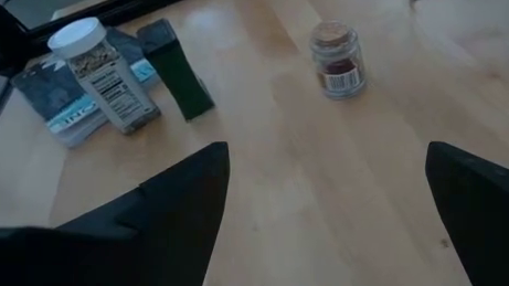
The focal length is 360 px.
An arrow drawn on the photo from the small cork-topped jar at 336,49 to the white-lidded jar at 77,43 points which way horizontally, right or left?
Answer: Left
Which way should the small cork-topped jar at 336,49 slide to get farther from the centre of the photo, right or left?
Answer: Right
